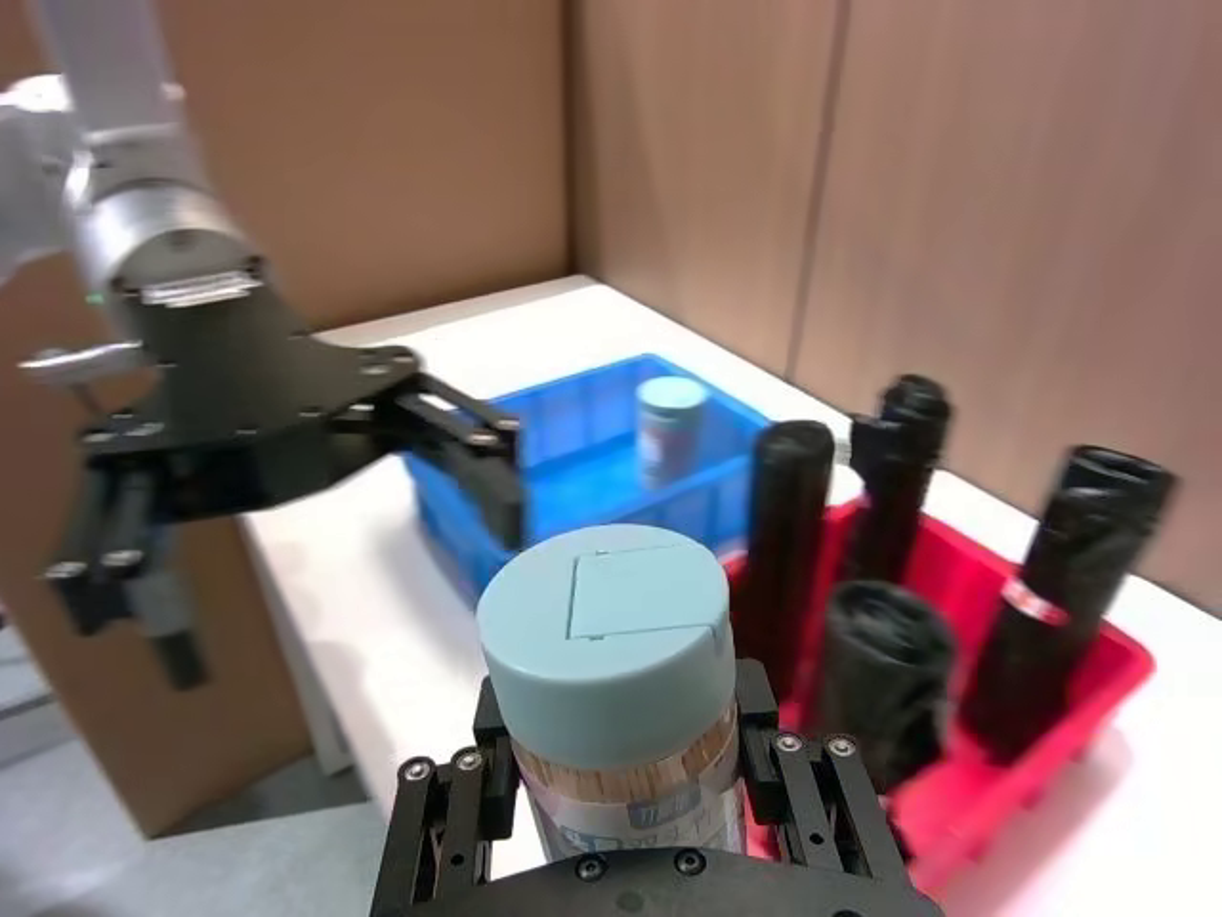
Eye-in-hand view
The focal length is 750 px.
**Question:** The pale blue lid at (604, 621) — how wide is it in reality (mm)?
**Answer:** I'd put it at 41 mm.

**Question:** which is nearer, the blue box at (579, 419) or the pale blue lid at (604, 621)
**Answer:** The pale blue lid, it seems.

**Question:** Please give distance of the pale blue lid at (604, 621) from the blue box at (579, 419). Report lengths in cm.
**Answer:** 49.7 cm

